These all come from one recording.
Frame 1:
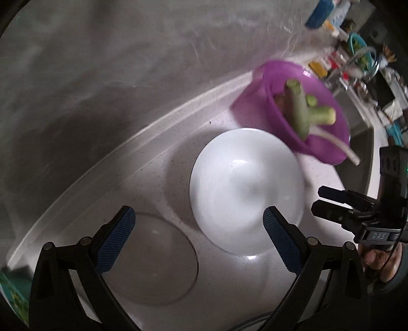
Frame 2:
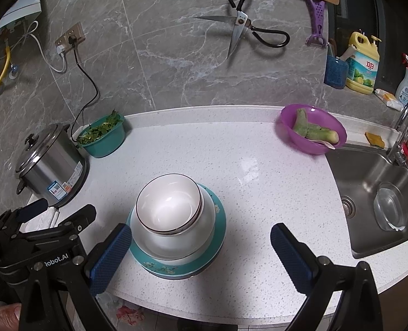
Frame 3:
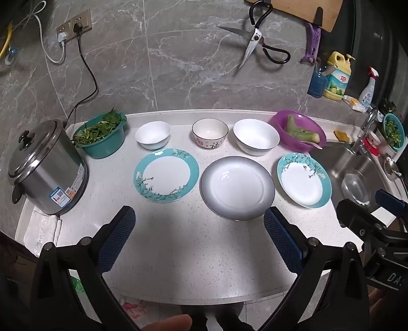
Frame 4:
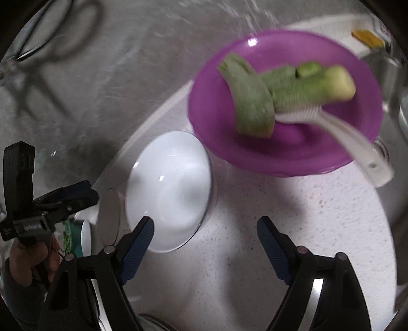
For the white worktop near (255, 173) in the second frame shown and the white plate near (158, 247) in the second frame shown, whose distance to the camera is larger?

white worktop

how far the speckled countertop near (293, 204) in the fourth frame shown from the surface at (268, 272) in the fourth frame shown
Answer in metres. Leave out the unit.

0.085

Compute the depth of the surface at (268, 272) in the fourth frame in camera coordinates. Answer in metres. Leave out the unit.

0.144

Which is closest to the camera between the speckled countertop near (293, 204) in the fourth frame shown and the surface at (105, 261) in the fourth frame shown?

surface at (105, 261) in the fourth frame shown

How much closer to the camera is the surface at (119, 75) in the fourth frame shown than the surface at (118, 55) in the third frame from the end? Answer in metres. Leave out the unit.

0.231

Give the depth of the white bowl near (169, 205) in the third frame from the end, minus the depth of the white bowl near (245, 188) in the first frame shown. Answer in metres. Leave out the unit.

0.048

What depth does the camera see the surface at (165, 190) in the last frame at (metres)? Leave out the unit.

0.256

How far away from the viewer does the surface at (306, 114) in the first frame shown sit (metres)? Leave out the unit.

0.230

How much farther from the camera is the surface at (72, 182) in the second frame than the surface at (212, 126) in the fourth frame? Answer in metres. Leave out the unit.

0.248

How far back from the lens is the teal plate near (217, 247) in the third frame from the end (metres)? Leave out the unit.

0.246

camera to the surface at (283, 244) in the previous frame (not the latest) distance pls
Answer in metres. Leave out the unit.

0.074

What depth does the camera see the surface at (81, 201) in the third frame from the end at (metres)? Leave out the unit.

0.411

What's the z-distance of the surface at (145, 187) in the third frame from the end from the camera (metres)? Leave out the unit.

0.275

